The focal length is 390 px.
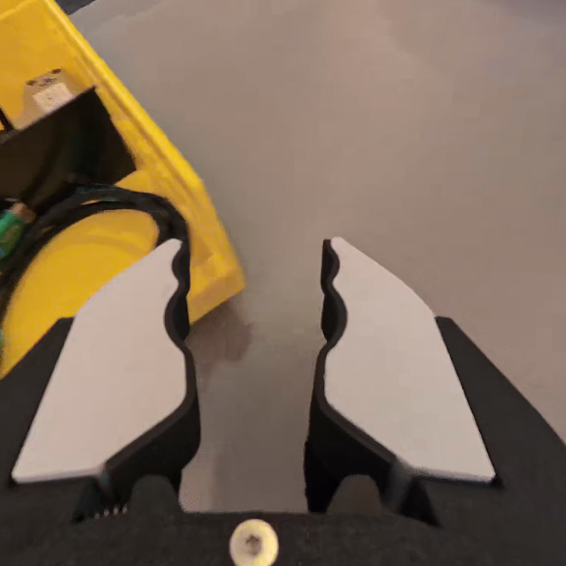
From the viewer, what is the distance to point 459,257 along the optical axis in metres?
0.244

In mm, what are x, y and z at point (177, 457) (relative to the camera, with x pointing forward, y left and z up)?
(73, 20, -32)

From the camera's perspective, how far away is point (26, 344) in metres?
0.253

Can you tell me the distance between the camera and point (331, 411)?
72mm

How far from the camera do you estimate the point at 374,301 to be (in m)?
0.098

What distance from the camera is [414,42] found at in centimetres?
32.6

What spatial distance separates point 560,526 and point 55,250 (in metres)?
0.309

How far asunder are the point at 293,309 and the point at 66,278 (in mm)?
162

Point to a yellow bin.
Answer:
[105, 87]

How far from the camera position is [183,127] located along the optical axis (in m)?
0.319

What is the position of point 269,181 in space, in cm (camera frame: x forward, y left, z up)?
(28.6, 1.1, 7.5)

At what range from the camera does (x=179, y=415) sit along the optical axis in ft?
0.227

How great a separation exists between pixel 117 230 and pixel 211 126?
115 millimetres

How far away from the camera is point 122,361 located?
7.8 cm
